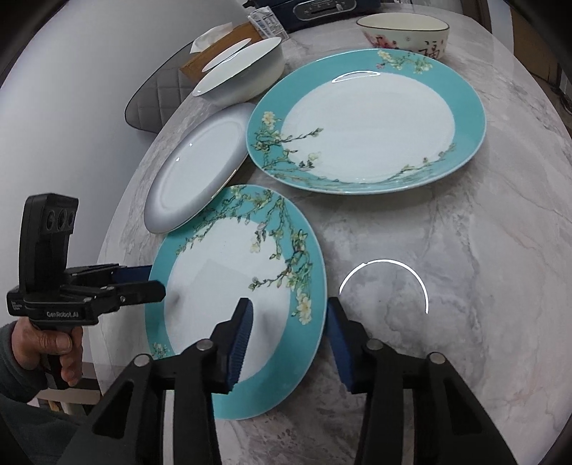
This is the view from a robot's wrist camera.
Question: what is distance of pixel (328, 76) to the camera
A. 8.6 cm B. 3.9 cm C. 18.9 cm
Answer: C.

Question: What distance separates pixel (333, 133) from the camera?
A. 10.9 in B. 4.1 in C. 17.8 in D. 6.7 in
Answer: D.

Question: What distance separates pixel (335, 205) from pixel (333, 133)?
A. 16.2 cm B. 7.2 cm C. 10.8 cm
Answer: B.

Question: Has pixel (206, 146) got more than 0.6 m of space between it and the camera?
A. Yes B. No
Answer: B.

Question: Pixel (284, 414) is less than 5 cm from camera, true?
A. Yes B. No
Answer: B.

